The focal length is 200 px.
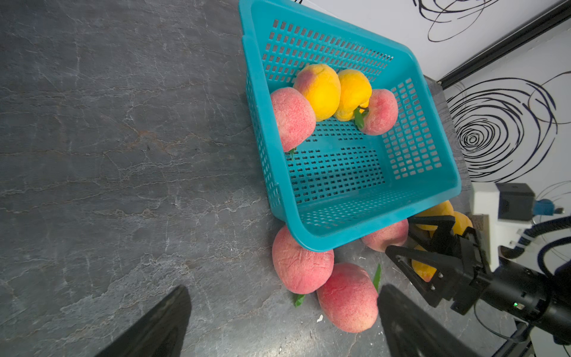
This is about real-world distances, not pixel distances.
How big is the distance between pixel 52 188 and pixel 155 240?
96mm

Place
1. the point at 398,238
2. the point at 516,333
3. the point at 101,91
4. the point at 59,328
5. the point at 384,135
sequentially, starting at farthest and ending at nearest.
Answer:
the point at 516,333, the point at 384,135, the point at 398,238, the point at 101,91, the point at 59,328

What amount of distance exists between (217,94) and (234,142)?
7.0 centimetres

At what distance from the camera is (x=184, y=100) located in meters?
0.256

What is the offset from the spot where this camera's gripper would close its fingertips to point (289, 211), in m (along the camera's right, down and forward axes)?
(0.005, -0.026, 0.075)

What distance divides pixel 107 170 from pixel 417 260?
1.212ft

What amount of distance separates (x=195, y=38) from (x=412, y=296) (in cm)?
54.2

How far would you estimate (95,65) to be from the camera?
0.218 m

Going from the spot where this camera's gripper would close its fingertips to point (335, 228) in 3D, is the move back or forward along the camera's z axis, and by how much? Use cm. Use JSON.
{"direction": "forward", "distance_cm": 10.5}

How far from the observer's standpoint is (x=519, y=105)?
22.75 inches

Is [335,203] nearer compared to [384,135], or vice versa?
[335,203]

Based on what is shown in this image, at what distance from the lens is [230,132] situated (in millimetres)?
276

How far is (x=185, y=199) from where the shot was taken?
22.9 centimetres

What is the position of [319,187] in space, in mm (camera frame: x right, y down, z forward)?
(58, 11, 323)

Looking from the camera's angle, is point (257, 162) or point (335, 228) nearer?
point (335, 228)

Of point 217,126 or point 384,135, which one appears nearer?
point 217,126

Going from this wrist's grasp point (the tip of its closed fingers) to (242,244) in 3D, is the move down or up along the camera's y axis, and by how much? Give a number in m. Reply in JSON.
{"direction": "down", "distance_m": 0.024}

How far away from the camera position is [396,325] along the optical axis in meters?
0.081

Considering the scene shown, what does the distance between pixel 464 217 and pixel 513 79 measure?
507mm

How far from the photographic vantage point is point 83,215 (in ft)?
0.609

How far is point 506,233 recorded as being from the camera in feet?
0.727

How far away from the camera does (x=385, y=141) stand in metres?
0.417

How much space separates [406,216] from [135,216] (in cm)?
30.6

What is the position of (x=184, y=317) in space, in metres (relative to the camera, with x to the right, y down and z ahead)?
(-0.045, 0.058, 0.090)

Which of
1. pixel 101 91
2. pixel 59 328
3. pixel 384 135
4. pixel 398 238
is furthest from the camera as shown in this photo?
pixel 384 135

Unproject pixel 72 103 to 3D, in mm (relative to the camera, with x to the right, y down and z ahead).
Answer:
(-213, -72, 201)

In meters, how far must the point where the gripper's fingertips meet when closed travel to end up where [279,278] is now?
0.149
